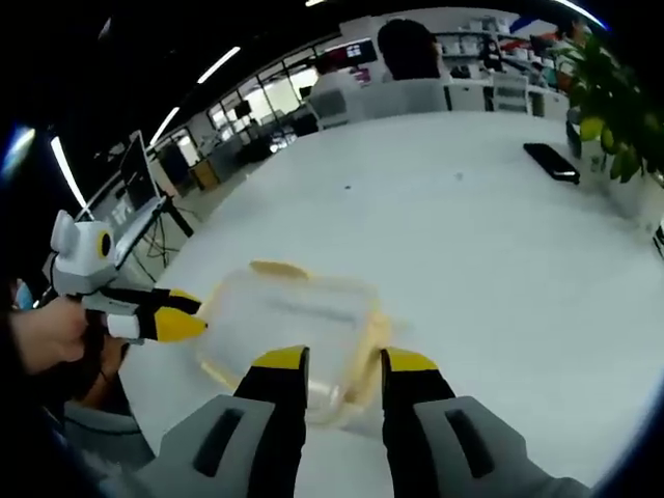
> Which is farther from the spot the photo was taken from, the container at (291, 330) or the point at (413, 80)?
The point at (413, 80) sits farther back.
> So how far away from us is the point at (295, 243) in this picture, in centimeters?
Close to 34.0 cm.
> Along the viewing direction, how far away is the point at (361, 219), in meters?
Looks like 0.325 m.
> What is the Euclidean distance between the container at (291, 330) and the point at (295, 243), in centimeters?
About 15.4 cm apart.
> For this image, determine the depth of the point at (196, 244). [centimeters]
It's about 50.2 cm away.
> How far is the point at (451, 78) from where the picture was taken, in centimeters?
Close to 175.3 cm.
